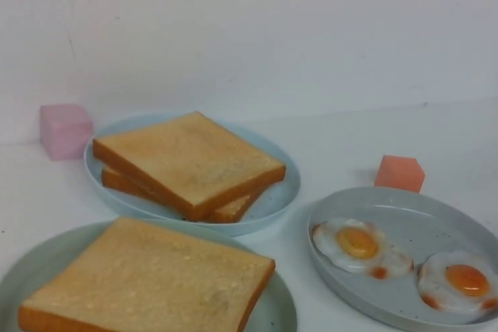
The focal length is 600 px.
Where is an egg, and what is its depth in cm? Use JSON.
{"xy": [351, 242], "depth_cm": 51.8}
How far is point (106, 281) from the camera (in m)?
0.36
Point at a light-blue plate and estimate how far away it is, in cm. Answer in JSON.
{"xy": [277, 197], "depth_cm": 57.2}
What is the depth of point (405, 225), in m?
0.59
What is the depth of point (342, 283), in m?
0.47
